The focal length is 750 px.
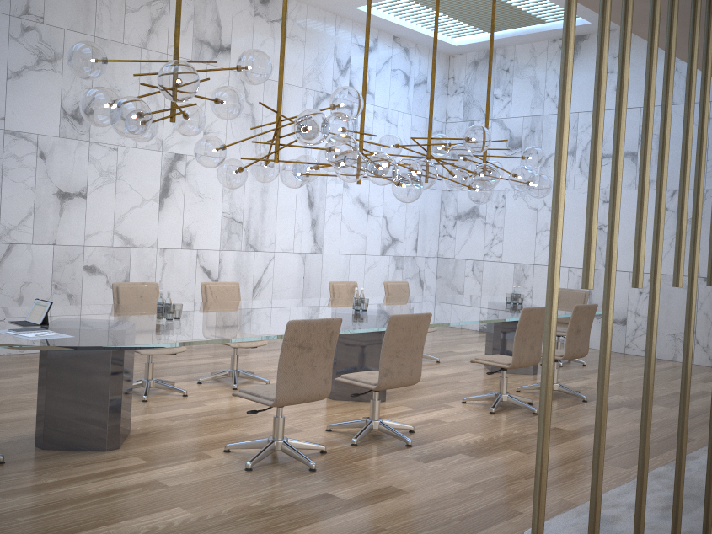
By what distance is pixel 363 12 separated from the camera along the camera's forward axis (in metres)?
11.4

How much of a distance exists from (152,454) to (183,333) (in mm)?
855

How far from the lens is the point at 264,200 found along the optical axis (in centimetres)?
1084

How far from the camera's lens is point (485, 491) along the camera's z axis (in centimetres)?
474

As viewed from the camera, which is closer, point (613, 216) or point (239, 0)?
point (613, 216)

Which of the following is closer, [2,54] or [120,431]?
[120,431]

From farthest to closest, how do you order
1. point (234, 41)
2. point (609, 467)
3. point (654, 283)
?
point (234, 41) > point (609, 467) > point (654, 283)

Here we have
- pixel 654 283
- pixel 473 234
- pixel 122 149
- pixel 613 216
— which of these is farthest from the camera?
pixel 473 234

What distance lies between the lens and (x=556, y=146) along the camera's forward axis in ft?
4.58

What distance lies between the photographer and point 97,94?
5048mm

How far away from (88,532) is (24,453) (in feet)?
4.72

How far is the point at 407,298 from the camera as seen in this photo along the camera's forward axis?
9.07 metres

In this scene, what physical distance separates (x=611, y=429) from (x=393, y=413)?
1.89 m

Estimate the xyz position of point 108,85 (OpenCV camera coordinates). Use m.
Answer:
(-3.00, -2.20, 8.92)

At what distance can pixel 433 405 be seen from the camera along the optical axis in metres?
7.09

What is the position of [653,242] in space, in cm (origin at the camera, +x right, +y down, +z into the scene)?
(69, -6, 176)

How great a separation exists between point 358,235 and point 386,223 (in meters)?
0.72

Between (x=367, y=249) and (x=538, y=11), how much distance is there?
4.56 metres

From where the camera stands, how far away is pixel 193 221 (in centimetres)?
996

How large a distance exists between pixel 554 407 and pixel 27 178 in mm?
6179

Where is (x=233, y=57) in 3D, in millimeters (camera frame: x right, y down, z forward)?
(-1693, -2901, 10244)

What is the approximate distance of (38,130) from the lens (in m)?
8.34
